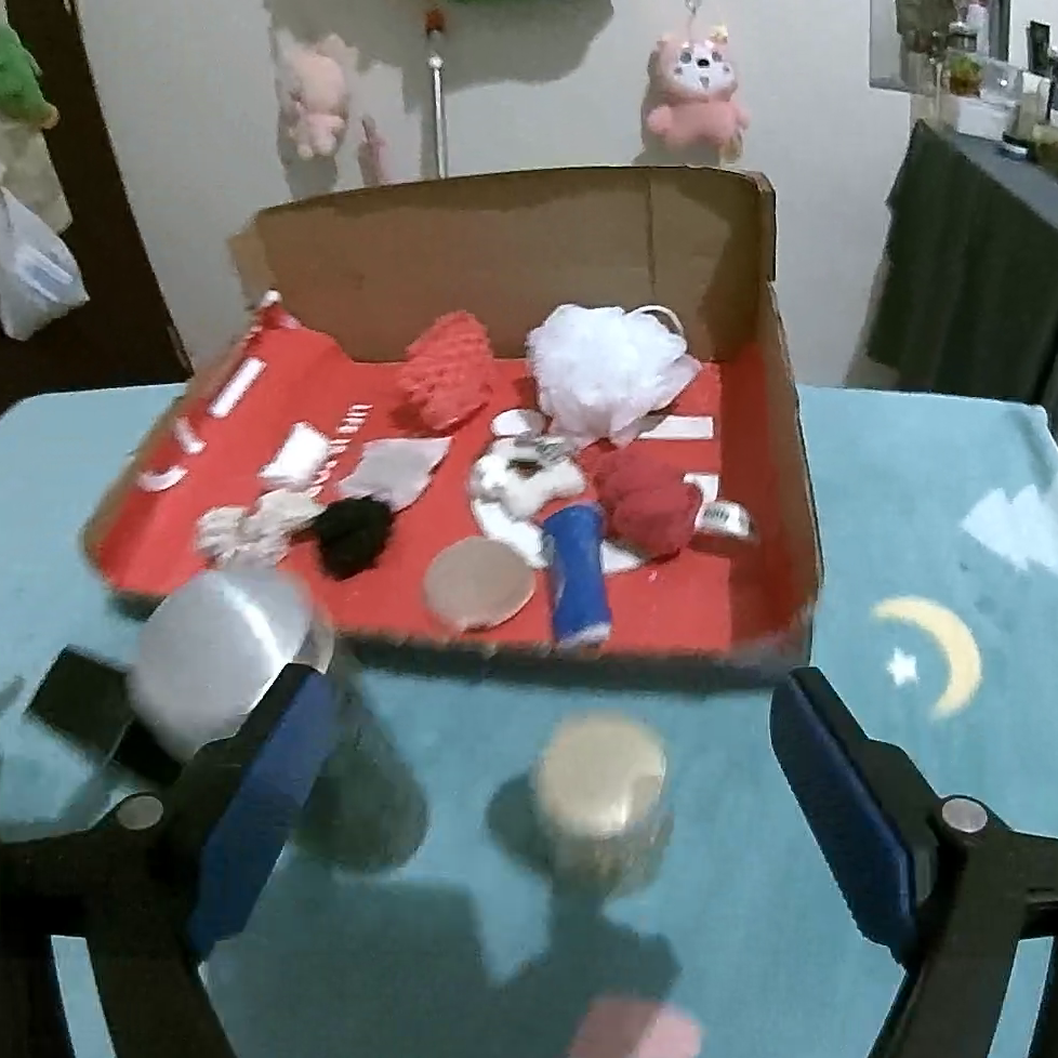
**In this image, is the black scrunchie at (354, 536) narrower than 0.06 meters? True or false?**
true

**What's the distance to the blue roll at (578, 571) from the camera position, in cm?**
29.7 centimeters

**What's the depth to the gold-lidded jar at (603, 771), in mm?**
170 millimeters

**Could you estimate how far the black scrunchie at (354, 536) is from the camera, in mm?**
319 millimeters

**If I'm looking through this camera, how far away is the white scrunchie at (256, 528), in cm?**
33.5 centimeters

